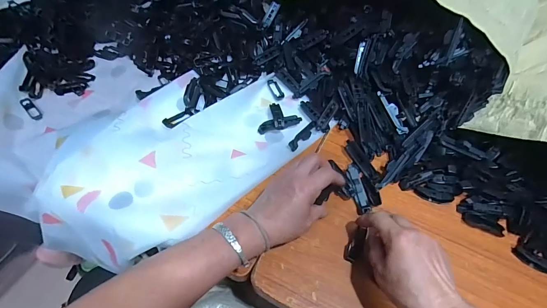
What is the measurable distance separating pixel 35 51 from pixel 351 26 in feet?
1.94

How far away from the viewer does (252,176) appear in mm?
464

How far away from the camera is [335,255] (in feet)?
1.35

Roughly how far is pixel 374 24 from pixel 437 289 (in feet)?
1.31

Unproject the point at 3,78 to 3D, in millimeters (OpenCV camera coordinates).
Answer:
(-468, -131, 526)

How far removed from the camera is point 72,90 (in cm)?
56.8

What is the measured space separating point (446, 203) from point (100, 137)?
0.53 m

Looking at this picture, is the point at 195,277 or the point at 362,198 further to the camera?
the point at 362,198

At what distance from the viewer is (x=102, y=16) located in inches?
25.89

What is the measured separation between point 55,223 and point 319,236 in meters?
0.40

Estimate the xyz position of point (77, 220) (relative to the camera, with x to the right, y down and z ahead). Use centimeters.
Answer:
(-28.0, 9.4, 43.4)

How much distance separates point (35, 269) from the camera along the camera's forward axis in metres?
0.91

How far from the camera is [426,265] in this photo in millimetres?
309

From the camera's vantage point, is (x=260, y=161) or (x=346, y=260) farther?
(x=260, y=161)

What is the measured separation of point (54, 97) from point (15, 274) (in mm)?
722

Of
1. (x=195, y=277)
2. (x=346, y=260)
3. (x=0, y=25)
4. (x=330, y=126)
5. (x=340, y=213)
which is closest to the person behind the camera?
(x=195, y=277)

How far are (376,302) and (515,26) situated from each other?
0.42 m

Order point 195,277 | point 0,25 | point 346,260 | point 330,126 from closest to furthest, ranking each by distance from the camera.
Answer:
point 195,277, point 346,260, point 330,126, point 0,25

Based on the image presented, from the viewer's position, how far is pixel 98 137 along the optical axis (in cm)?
46.4

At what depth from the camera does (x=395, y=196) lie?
0.46 meters

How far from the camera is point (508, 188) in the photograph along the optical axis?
441mm

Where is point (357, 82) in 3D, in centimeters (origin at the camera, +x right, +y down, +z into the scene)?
(14.1, -11.9, 50.8)

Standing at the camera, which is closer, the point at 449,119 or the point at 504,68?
the point at 504,68
